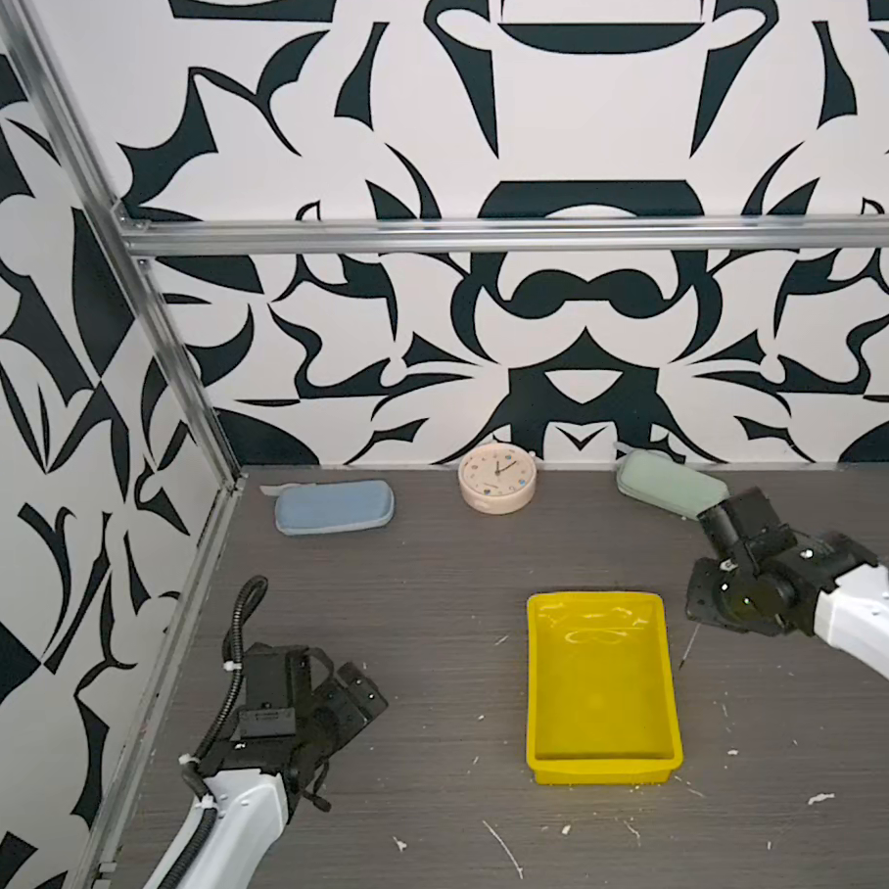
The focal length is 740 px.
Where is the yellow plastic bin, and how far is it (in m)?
(603, 708), 0.959 m
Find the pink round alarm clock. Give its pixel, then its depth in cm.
(495, 479), 118.4 cm
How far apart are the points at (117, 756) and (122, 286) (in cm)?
62.2
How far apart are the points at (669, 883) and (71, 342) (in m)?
0.939
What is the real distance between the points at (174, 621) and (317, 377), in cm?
42.5
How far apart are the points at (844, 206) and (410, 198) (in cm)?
55.2
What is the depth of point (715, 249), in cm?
98.9
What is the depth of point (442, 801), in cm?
88.8
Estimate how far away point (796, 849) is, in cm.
85.1
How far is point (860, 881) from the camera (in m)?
0.824
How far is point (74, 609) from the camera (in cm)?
89.2
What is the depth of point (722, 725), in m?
0.948
